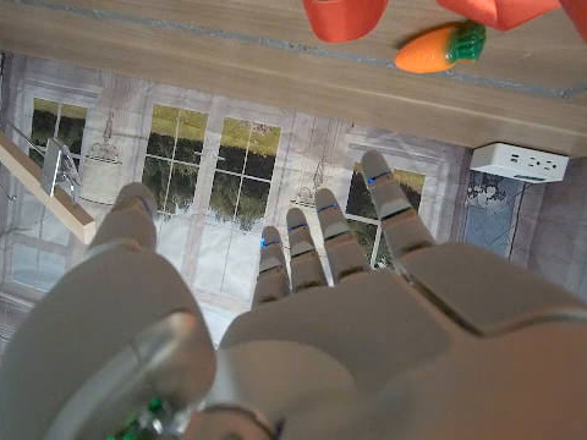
Q1. Does the gap between the lens and the point at column 442, row 105 exceed 0.91 m? Write 1 for yes and 0 for no.
A1. 0

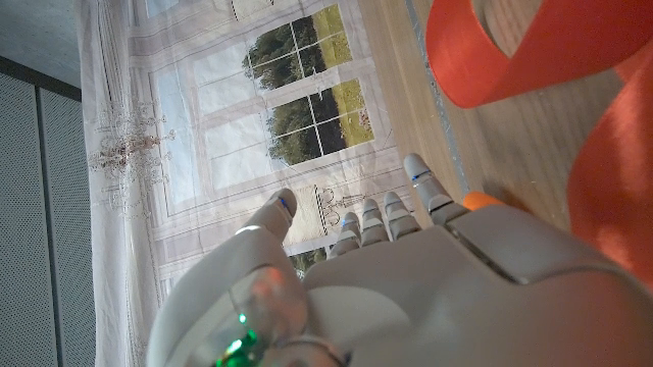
Q2. Does the gap between the lens and the point at column 183, row 185 exceed 1.2 m? Write 1 for yes and 0 for no.
A2. 0

